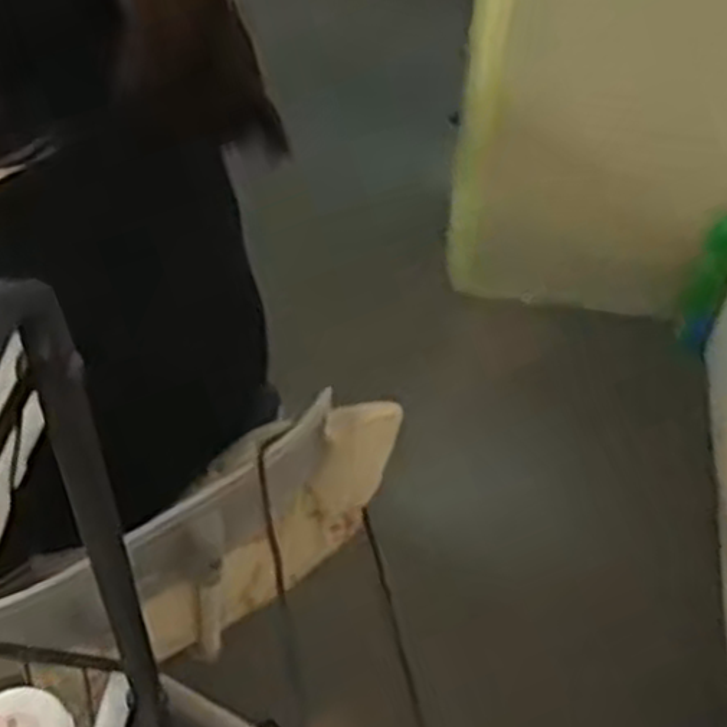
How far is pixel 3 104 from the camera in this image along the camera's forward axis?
685 millimetres

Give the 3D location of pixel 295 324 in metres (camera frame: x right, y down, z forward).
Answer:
(-0.105, -0.058, 1.614)

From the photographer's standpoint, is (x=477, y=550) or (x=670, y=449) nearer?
(x=477, y=550)

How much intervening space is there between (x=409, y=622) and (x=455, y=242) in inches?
27.89

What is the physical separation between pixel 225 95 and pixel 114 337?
0.676 ft

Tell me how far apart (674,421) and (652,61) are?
0.62m

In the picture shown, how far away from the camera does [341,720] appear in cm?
137.7

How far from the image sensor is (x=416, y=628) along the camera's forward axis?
5.052 feet

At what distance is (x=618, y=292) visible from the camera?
1858 mm

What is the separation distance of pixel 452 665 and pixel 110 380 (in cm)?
90.6

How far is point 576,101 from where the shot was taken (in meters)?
1.64

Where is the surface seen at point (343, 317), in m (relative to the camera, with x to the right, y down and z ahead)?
(-0.032, -0.069, 1.629)

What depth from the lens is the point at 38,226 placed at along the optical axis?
716mm

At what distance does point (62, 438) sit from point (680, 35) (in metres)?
1.36

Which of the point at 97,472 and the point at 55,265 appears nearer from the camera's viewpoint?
the point at 97,472

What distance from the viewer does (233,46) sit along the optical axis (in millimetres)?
676

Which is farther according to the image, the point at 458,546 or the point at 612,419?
the point at 612,419

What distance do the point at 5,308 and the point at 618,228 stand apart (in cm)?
159.1

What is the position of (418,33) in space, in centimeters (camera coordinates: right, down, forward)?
(11.8, -71.4, 232.2)

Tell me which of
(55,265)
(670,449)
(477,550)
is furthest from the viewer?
(670,449)

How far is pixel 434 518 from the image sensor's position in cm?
159.6

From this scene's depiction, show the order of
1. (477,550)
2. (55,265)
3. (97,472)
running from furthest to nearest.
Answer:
1. (477,550)
2. (55,265)
3. (97,472)

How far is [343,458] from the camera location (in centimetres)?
95.9
